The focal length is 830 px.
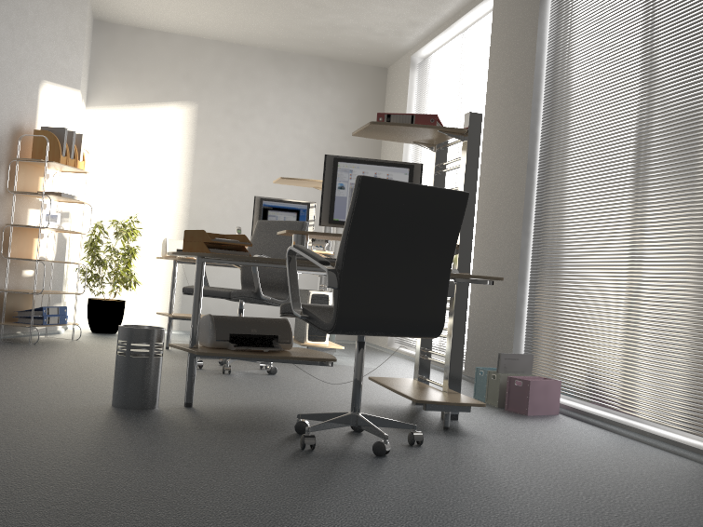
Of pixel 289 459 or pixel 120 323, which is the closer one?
pixel 289 459

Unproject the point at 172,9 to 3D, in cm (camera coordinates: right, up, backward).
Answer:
(-162, 231, -763)

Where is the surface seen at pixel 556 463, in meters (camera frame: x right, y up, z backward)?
(0.82, -0.80, -3.24)

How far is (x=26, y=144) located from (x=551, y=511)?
18.2ft

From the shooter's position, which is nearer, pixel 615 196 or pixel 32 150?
pixel 615 196

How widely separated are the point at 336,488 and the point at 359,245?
0.91 meters

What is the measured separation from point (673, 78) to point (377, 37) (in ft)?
13.9

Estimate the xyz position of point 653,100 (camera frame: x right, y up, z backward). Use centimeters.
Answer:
(156, 85, -419)

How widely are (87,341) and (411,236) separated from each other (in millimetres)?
4449

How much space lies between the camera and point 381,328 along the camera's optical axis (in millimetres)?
3170

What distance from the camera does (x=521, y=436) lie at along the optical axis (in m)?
3.82

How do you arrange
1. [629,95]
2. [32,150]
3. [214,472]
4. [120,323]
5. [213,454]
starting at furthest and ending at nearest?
[120,323] > [32,150] > [629,95] > [213,454] > [214,472]

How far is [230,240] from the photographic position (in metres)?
4.09

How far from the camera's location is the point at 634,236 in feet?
13.9

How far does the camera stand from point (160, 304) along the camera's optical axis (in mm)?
8348

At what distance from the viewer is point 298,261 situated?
3655 millimetres

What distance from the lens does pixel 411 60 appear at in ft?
26.8

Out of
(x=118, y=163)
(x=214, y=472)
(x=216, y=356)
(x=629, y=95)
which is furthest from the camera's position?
(x=118, y=163)

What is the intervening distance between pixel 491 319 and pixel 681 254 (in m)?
2.04

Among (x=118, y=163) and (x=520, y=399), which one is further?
(x=118, y=163)

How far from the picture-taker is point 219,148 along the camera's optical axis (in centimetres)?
849

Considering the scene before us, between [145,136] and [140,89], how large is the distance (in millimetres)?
460

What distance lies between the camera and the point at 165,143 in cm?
836
